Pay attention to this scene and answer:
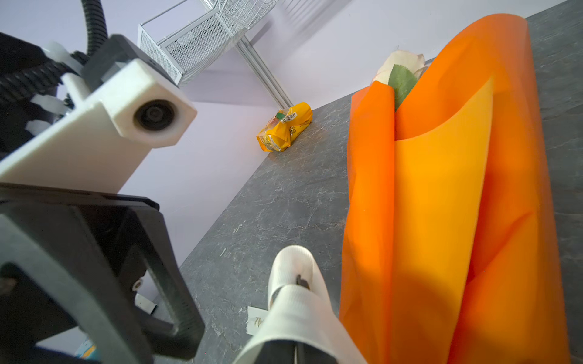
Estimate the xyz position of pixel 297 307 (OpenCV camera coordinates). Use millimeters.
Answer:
(1, 45, 74)

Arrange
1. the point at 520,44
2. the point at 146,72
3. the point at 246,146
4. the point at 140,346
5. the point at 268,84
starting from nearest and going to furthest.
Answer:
the point at 140,346 < the point at 146,72 < the point at 520,44 < the point at 246,146 < the point at 268,84

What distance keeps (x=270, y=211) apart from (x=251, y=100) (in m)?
0.421

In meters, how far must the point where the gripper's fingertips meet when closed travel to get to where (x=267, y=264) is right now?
0.219

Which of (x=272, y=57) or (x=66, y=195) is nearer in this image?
(x=66, y=195)

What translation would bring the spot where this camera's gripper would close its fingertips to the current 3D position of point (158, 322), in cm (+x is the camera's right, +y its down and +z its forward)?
(-7.0, 2.1, 1.2)

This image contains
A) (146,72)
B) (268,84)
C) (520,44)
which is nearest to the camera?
(146,72)

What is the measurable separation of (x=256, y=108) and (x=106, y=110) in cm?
62.4

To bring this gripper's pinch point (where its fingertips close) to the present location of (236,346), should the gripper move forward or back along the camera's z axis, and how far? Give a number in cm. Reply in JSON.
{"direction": "forward", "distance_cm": 14.0}

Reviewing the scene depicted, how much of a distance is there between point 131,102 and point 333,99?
59.9 centimetres

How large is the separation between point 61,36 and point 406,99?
66.9cm

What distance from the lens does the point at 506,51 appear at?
0.515 ft

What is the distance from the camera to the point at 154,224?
0.124m

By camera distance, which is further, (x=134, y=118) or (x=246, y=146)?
(x=246, y=146)

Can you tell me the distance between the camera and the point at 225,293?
314 mm

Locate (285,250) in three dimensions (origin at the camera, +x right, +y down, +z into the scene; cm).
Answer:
(-0.5, 3.5, 10.0)

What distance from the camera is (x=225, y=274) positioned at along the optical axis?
352 mm

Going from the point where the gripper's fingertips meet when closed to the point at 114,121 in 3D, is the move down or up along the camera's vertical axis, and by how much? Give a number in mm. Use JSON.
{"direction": "up", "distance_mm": 74}

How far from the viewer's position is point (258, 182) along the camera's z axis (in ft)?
1.808

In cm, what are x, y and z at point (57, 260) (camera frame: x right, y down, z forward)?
(-8.5, 2.9, 7.3)

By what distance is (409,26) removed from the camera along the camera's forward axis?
0.402 m

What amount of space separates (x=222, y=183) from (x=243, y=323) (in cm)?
40.6

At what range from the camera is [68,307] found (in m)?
0.072

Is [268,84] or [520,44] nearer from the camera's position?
[520,44]

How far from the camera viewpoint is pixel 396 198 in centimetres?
14.7

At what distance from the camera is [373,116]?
0.213 meters

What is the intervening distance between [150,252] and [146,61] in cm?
9.1
